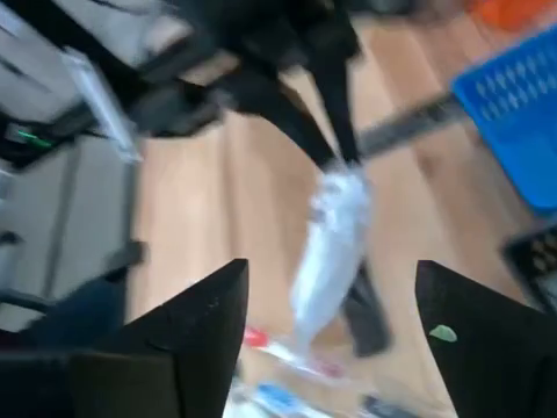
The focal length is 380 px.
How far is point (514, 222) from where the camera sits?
0.253 metres

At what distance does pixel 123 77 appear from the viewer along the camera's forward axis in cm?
53.2

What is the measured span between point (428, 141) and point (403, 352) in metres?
0.170

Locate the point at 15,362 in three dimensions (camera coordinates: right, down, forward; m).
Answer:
(-0.025, 0.014, 0.037)

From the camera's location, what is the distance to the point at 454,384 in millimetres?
83

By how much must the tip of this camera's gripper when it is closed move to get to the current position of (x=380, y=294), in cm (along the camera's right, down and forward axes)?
(6.0, 4.5, 17.1)

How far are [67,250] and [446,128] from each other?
6.355ft

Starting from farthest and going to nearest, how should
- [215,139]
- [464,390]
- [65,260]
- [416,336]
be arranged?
[65,260], [215,139], [416,336], [464,390]

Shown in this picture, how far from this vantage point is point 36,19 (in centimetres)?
44.7

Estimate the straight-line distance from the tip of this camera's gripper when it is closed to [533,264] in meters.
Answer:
0.165

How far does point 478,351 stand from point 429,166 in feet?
0.820

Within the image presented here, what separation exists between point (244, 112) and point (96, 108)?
0.374 m

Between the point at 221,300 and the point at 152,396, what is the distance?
0.095 ft

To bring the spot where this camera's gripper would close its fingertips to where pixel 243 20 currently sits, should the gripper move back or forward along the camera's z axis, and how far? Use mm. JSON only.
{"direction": "forward", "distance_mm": 82}

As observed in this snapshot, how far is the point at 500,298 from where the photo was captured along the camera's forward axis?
0.078 metres

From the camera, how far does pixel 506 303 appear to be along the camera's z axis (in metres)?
0.075

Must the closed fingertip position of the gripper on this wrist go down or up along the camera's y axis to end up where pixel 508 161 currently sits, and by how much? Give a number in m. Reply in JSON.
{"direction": "up", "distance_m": 0.047}

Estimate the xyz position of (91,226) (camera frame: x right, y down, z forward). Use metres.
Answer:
(-0.887, 0.086, 1.839)

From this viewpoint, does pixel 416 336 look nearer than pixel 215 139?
Yes

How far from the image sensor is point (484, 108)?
273mm

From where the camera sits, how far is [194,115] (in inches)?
8.94

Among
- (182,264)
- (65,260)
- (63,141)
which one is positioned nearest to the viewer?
(182,264)

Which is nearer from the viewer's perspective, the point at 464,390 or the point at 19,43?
the point at 464,390

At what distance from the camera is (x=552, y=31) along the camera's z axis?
23.5cm

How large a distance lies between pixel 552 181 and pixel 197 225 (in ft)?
1.035

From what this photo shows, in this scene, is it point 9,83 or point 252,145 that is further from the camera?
point 9,83

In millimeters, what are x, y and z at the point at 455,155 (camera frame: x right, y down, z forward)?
(141, -43, 294)
